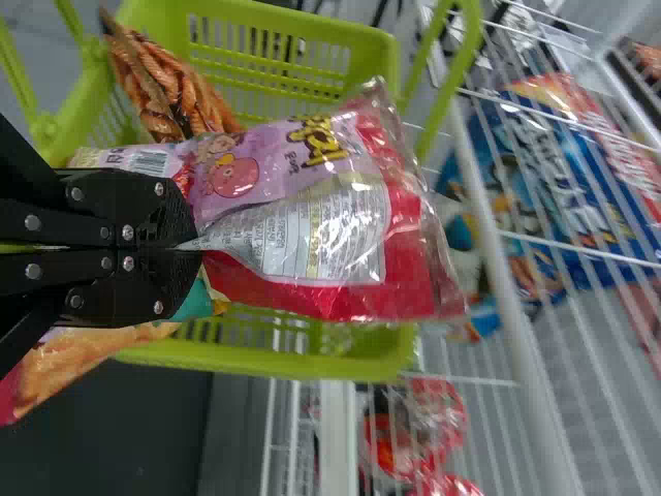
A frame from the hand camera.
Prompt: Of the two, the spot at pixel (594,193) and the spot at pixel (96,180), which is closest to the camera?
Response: The spot at pixel (96,180)

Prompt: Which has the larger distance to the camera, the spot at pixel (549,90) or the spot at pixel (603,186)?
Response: The spot at pixel (549,90)

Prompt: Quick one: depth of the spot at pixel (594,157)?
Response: Roughly 42.0cm

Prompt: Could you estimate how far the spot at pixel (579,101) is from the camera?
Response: Roughly 46.5cm

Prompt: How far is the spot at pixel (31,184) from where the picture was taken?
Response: Roughly 9.6cm

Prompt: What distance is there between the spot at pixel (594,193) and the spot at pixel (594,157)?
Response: Roughly 4.8cm

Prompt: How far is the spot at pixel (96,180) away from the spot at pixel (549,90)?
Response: Roughly 50.8cm

